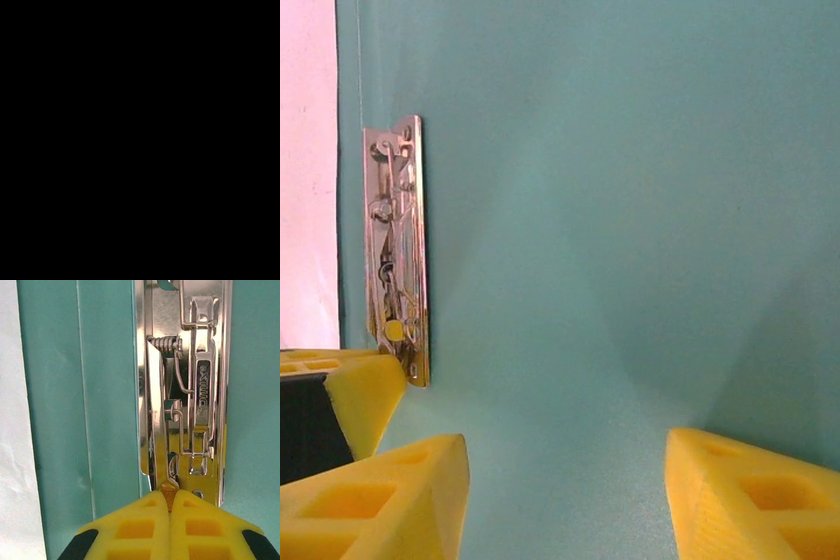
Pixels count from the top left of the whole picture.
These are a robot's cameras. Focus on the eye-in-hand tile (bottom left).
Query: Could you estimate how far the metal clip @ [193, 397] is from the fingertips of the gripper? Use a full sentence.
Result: The metal clip @ [193, 397] lies roughly 0.045 m from the fingertips.
